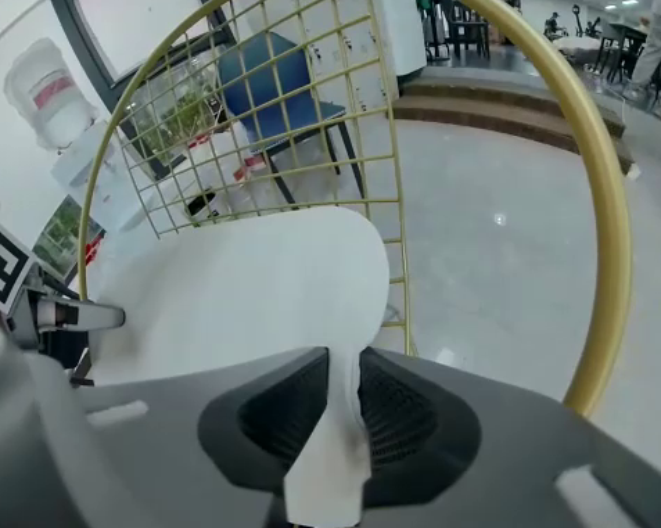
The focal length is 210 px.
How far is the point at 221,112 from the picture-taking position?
3.453 feet

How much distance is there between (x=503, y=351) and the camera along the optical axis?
0.434 m

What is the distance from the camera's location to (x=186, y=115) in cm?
109.9

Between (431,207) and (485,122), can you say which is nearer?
(431,207)

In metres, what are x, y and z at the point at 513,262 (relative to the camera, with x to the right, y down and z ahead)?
(0.594, 0.005, 0.539)

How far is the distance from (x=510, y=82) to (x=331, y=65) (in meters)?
1.411

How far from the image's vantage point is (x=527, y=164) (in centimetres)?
72.0

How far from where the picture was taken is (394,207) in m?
0.844

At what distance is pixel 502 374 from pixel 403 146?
1.220 metres

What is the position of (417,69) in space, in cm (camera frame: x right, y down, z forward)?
(74.9, -171.8, 131.3)

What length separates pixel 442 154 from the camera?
0.946 metres

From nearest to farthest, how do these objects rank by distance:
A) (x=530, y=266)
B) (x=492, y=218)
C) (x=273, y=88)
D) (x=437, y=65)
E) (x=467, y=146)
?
(x=530, y=266), (x=492, y=218), (x=273, y=88), (x=467, y=146), (x=437, y=65)

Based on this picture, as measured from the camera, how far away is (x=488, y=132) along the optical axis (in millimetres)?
948

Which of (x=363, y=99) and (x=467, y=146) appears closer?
(x=467, y=146)

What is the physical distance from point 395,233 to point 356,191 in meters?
0.343

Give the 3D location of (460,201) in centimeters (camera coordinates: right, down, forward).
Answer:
(53.8, -25.4, 74.5)

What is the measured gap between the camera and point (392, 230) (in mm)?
776

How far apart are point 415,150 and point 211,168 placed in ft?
3.718

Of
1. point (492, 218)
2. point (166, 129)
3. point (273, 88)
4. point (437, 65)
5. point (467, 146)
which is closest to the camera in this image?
point (492, 218)

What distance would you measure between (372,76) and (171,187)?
1.478 m

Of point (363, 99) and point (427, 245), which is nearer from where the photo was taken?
point (427, 245)

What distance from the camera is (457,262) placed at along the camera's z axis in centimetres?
61.6

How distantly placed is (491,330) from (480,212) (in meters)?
0.463
